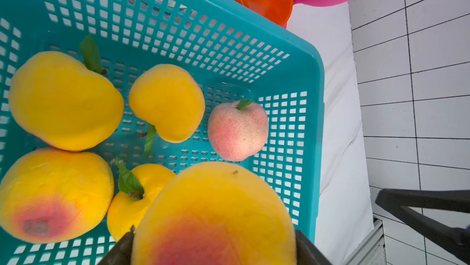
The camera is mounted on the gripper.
What's the distance between the gripper's fingertips and the teal basket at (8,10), in cm? Number only.

22.2

How far off is the peach at (214,247) from the hand's fingertips, in cm? Number only.

3.5

